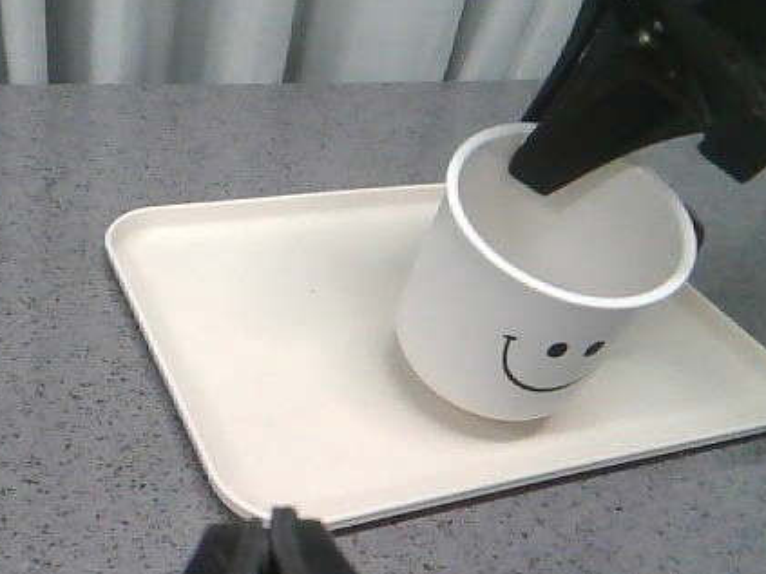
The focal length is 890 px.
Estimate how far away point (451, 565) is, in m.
0.329
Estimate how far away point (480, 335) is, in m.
0.338
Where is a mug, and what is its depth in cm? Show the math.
Position in the image: (526, 285)
Edge pixels: (425, 238), (630, 318)
Size in pixels = sqrt((630 - 425)^2 + (318 - 238)^2) = 220 px
Physical size ≈ 8.2 cm
Distance = focal length * physical size / size in pixels = 890 * 8.2 / 220 = 33.2 cm
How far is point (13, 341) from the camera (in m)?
0.387
